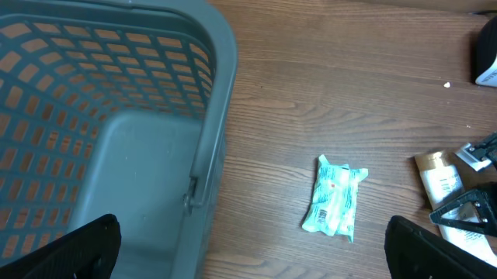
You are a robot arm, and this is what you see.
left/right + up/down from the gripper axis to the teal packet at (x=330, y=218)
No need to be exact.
right 13 centimetres, then down 21 centimetres

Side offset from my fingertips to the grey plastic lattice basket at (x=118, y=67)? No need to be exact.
left 17 centimetres

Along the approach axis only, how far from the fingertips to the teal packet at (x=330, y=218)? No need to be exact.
23 centimetres

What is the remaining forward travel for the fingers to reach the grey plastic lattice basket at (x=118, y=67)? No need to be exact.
26 centimetres

